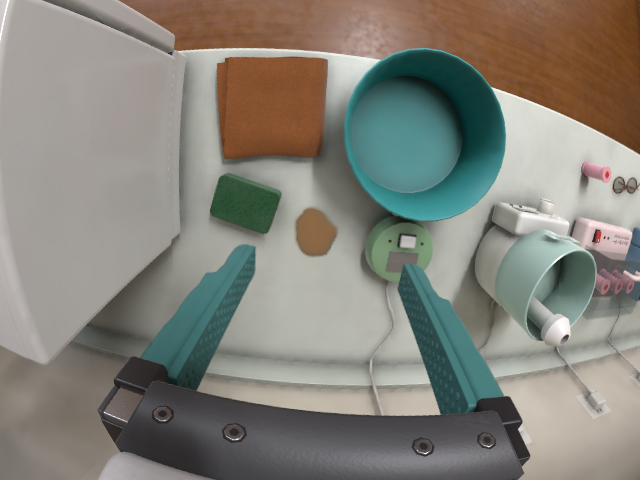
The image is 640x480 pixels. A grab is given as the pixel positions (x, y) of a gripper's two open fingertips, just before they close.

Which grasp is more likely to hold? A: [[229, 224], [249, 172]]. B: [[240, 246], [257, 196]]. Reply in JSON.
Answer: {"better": "A", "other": "finger_hits_object"}

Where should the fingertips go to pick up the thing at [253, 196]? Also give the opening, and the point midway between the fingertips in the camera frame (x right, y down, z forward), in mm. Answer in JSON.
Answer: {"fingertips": [[239, 226], [255, 174]], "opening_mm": 87, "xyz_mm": [-111, -59, 454]}

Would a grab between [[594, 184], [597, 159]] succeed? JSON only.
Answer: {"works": true}

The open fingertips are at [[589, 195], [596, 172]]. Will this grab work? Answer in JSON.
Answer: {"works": false, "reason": "finger_hits_object"}

